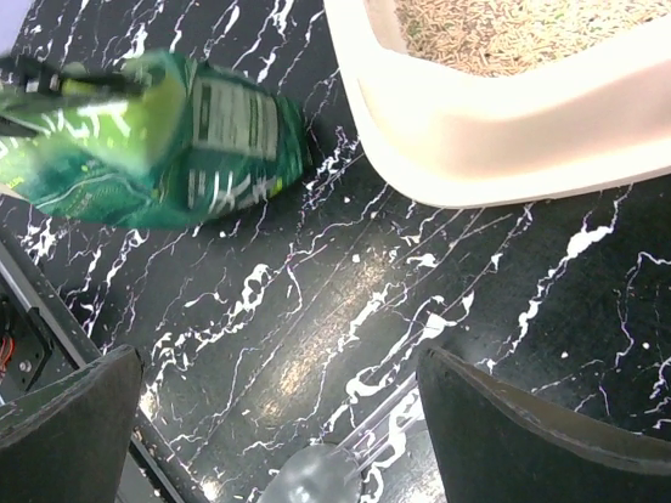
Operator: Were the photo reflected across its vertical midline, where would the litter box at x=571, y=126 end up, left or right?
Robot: left
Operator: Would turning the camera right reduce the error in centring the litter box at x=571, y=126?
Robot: yes
